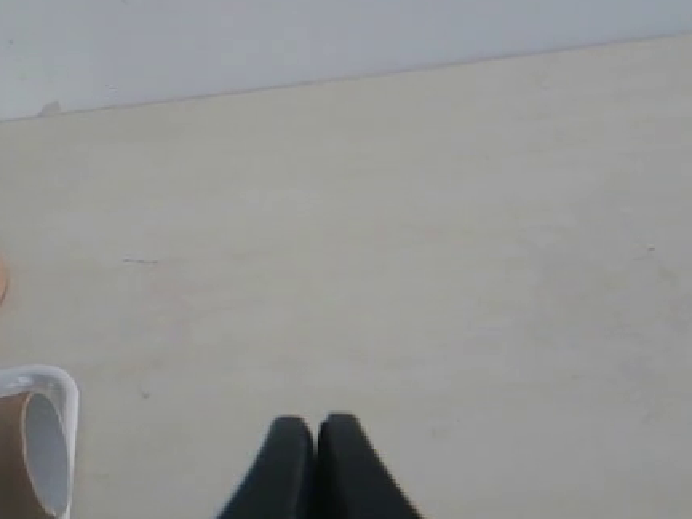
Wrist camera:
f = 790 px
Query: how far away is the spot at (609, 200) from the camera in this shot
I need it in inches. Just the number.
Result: 19.0
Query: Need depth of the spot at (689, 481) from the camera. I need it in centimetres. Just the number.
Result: 31.5
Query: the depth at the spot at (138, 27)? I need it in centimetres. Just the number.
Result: 64.0
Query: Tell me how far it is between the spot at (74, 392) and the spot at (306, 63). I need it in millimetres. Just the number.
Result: 384
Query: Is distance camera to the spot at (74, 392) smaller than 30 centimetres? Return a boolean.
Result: False
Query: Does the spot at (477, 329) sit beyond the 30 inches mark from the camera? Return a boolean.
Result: False
